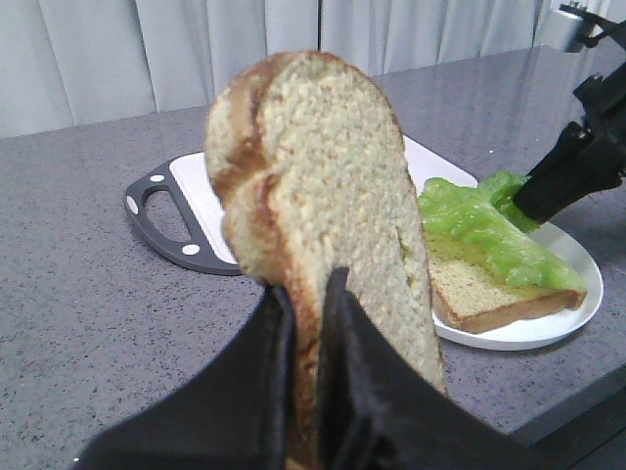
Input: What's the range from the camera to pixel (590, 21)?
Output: 12.8 inches
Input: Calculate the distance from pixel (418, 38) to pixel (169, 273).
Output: 27.0 inches
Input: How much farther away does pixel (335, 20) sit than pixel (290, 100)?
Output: 26.4 inches
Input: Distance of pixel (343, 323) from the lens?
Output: 3.8 inches
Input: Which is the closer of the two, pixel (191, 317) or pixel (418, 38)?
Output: pixel (191, 317)
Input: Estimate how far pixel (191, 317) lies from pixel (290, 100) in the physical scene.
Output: 11.0 inches
